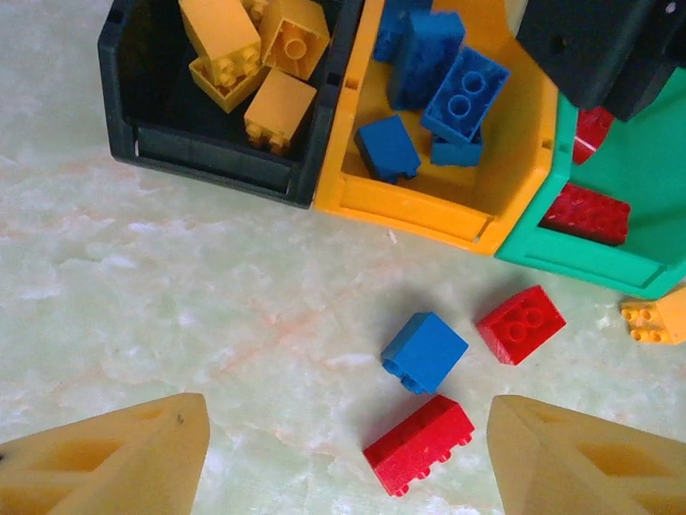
Tell me which way, left or right, the TCP should go for the orange-yellow container seen at (489,193). Reply in plain English.
The answer is right.

Give me the side offset to the green container seen at (637,166), measured from the fingertips. Reply in plain English.
It's 0.218 m to the right.

What about the red lego seen at (401,456), within 0.09 m of the jaw tips? True or false?
false

What's the range from the camera to the blue lego seen at (420,356)? Reply in plain English.
0.252 m, roughly.

Relative to the hand, does the blue lego seen at (420,356) fall on the left or right? Reply in plain English.
Right, I think.

What's the forward offset of the green container seen at (637,166) from the fingertips along the tool axis? Reply in plain English.
Looks like 0.246 m.

Determine the axial distance between the fingertips and the orange-yellow container seen at (489,193). Reply in plain English.
0.194 m.

